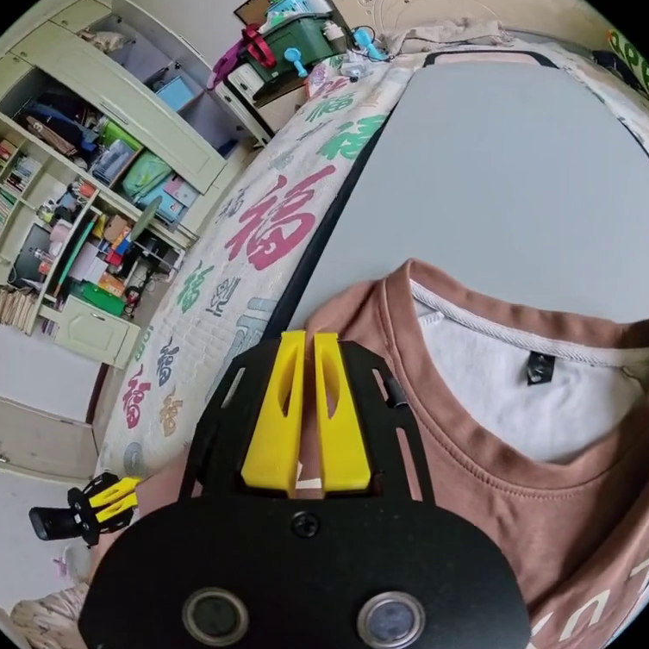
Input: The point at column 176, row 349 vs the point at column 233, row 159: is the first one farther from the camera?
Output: No
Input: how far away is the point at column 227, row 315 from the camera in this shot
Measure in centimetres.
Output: 34.0
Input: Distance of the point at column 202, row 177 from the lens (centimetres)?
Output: 189.6
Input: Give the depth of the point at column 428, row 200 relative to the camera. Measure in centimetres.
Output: 24.5
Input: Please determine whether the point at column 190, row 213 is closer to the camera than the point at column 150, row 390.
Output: No
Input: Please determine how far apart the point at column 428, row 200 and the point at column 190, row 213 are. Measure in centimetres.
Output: 235.6
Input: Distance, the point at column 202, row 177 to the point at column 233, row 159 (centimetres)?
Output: 41.2
